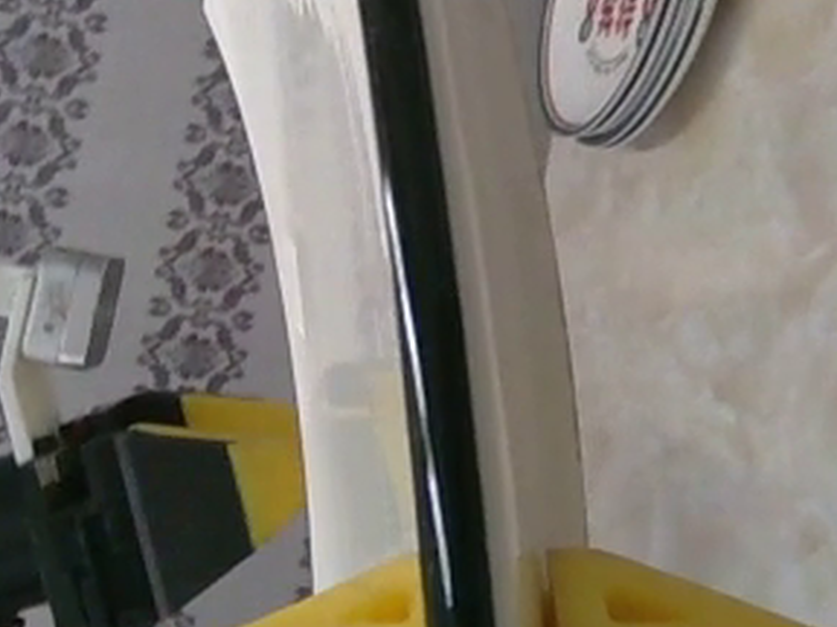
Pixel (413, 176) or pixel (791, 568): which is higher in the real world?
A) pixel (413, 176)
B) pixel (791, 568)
A) pixel (413, 176)
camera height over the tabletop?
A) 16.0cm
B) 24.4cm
B) 24.4cm
